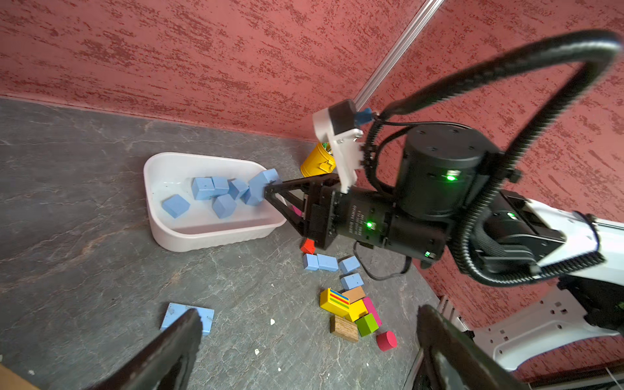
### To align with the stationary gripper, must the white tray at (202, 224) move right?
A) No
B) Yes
B) Yes

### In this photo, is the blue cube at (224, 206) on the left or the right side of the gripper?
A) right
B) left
B) left

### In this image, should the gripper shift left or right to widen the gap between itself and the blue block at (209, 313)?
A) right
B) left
A) right

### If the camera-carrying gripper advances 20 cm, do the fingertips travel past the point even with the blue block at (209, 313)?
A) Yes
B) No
A) Yes

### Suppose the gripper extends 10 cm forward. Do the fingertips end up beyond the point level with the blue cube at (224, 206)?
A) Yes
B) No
B) No

